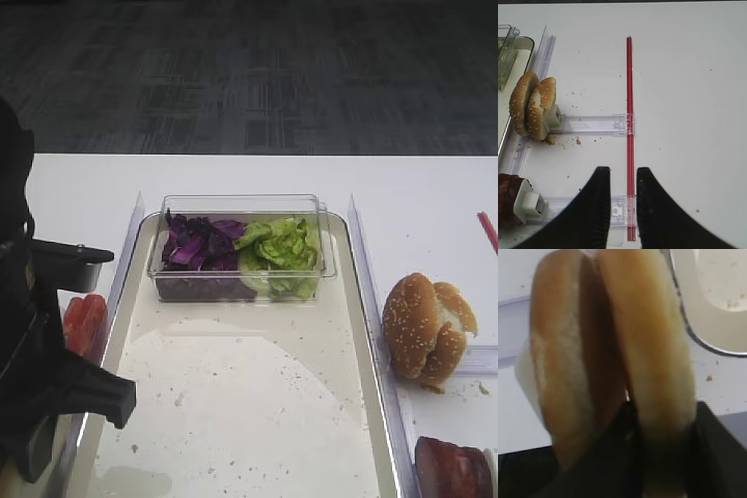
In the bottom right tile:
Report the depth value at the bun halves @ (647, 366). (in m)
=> 0.099 meters.
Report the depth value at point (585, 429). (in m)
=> 0.110 meters.
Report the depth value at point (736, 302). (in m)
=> 0.183 meters.
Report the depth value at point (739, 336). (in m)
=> 0.177 meters.
